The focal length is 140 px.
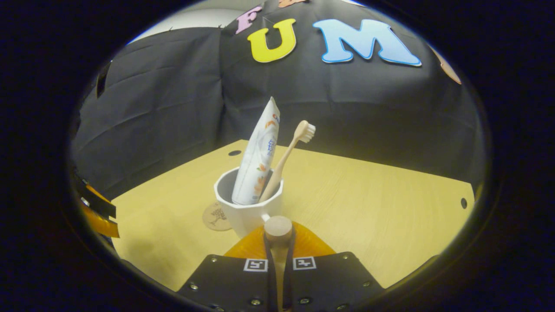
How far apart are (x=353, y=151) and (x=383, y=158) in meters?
0.120

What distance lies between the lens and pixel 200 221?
0.218 m

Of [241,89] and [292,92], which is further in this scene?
[241,89]

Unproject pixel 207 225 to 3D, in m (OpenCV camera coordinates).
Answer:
(-0.134, 0.142, 0.210)

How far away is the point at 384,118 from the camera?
1.093ft

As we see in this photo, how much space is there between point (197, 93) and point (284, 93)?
2.012 feet

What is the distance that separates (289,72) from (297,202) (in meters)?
0.555

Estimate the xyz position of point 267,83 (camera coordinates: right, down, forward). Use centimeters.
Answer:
(-5.3, -40.7, 56.6)

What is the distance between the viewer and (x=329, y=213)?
0.745 feet

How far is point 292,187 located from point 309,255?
25.1 centimetres

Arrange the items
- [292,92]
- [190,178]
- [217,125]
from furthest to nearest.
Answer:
[217,125], [292,92], [190,178]

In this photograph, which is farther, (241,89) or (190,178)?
(241,89)

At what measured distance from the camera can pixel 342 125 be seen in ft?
1.468

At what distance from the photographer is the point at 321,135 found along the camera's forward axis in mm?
520

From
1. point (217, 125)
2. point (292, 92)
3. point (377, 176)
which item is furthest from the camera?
point (217, 125)

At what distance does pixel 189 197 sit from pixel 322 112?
533 mm

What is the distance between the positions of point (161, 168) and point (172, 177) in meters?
0.555

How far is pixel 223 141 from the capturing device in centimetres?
97.0

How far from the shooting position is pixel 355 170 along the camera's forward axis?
1.188 feet

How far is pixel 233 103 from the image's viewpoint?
770 millimetres

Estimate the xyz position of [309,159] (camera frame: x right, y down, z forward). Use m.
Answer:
(0.106, -0.001, 0.461)

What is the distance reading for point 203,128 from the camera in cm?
83.7

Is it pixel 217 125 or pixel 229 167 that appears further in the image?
pixel 217 125
